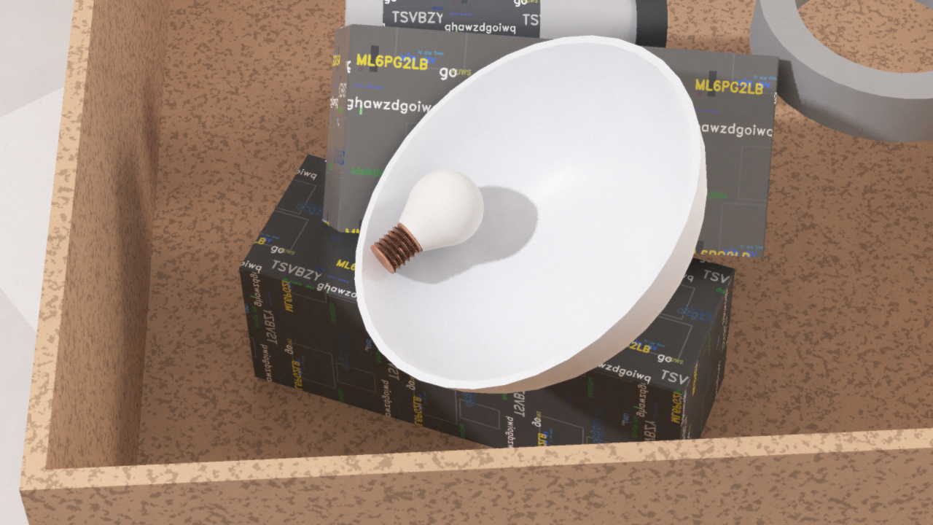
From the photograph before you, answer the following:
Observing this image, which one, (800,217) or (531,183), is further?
(800,217)

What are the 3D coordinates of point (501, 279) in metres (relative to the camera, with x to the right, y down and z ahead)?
(0.013, 0.006, 0.834)

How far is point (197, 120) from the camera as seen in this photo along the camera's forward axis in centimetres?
103.9

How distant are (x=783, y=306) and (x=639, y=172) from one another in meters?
0.163

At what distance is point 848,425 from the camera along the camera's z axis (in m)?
0.913

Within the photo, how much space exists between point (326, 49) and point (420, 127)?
0.246 meters

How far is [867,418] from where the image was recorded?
915 mm

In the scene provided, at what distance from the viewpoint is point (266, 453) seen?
909 millimetres

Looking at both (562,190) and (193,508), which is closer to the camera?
(193,508)

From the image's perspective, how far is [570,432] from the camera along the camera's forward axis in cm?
88.1

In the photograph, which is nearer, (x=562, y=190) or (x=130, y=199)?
(x=562, y=190)

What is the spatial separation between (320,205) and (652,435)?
166 mm

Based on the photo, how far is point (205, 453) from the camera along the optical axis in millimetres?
910

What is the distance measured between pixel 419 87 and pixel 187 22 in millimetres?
276

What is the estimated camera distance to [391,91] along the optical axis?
839 mm

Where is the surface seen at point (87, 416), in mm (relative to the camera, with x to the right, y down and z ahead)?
(-134, 55, 787)

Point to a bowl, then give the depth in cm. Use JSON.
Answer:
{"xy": [551, 222], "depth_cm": 83.6}

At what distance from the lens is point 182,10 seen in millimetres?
1091
